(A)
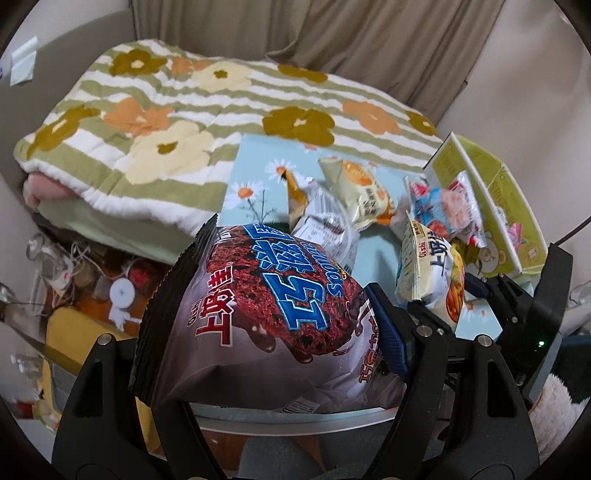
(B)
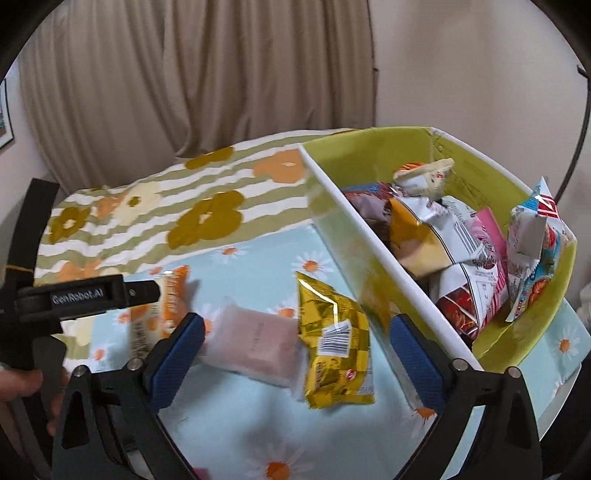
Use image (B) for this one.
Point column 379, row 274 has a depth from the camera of 6 in.
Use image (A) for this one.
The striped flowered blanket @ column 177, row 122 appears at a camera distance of 24 in.
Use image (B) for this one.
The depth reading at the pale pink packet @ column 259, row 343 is 8 in.
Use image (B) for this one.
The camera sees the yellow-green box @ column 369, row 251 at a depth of 6 in.
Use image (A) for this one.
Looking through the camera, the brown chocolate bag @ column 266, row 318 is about 3 in away.
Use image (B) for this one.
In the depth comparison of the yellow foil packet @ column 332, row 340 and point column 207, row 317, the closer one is the yellow foil packet @ column 332, row 340.
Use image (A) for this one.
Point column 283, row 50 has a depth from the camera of 40 in.
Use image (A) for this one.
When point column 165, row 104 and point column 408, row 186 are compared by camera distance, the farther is point column 165, row 104.
